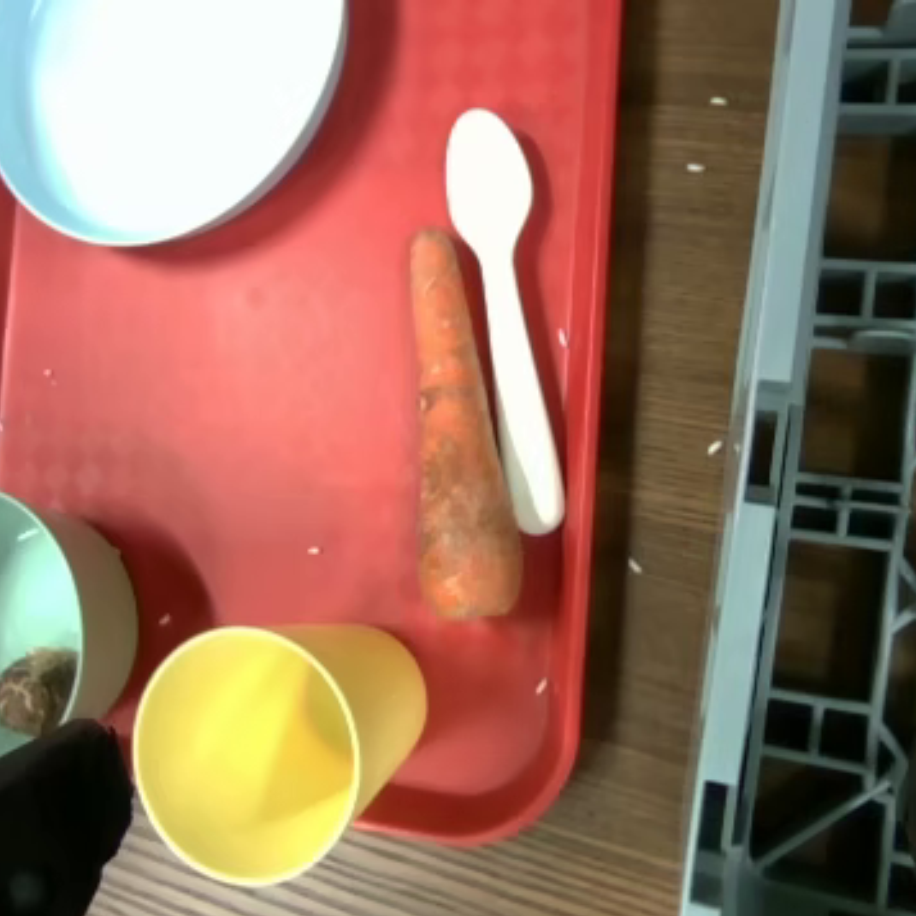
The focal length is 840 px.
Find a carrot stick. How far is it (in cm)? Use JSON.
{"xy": [470, 527], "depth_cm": 28.0}
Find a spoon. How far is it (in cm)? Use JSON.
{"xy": [486, 170], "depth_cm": 31.1}
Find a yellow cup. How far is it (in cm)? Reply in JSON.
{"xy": [280, 714], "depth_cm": 30.6}
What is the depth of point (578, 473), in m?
0.293
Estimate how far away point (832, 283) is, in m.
0.279
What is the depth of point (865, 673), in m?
0.274
